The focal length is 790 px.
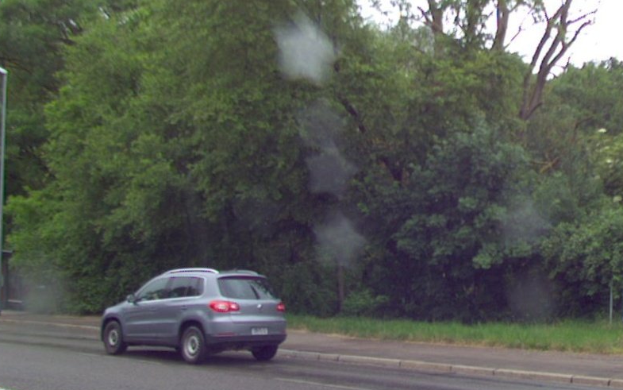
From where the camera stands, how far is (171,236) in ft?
97.1

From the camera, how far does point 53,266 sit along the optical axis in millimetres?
35045

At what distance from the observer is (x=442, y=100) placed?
20165mm

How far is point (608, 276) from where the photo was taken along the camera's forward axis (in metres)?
17.2

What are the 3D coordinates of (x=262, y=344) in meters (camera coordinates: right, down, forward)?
(-0.79, 2.41, 13.21)

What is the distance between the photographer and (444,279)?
67.6 feet

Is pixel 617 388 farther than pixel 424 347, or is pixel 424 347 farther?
pixel 424 347

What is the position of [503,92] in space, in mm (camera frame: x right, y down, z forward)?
(5578, -2882, 22703)

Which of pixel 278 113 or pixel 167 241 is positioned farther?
pixel 167 241

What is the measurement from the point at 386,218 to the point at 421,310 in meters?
3.35

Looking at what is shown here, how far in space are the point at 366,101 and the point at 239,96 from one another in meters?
3.16

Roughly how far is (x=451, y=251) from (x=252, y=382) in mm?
9066

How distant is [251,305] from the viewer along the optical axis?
13.2 m

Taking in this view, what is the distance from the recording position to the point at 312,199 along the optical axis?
76.5ft

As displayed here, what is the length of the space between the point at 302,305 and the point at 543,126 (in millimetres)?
26033

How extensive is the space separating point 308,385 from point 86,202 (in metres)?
22.4

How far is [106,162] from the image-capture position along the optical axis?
28.7 meters

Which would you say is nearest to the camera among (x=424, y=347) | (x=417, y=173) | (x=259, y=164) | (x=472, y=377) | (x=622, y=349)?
(x=472, y=377)

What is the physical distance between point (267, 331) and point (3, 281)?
3175 cm

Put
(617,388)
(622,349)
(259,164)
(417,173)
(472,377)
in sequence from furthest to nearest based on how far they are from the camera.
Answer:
1. (259,164)
2. (417,173)
3. (622,349)
4. (472,377)
5. (617,388)

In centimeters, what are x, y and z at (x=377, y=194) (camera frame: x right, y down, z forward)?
(186, -2, 2183)

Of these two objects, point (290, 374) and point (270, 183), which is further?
point (270, 183)

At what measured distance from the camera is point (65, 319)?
115 feet
